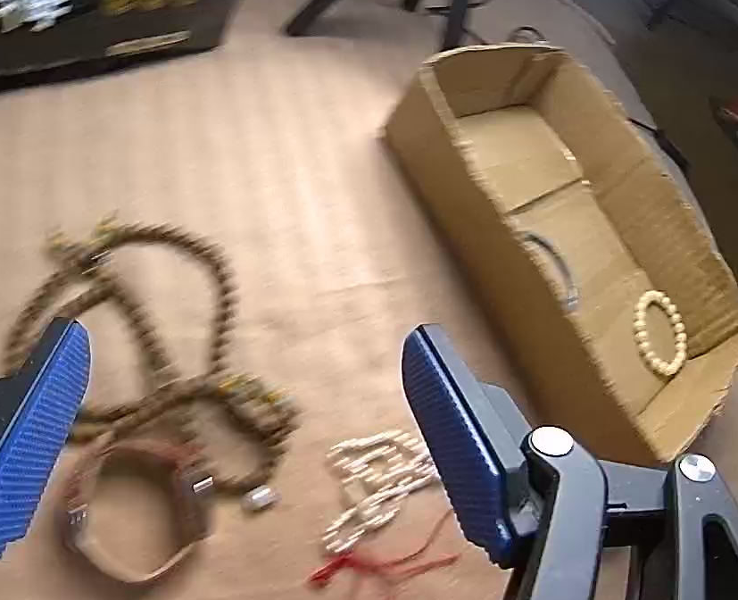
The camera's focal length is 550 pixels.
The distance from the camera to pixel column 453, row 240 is 12.4 inches.
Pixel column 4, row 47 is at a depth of 8.4 inches.
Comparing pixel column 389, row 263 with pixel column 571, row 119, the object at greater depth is pixel column 571, row 119.
